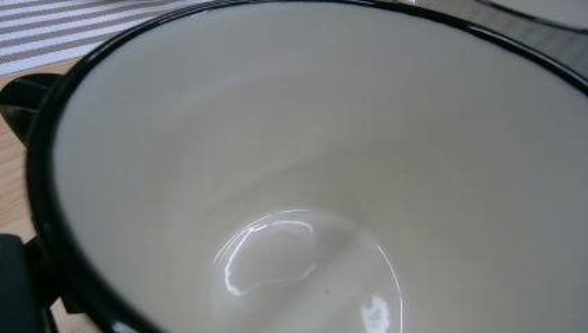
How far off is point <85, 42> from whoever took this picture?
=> 24.3 cm
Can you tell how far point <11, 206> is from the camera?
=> 14.1 cm
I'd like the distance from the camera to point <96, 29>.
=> 25.7 cm
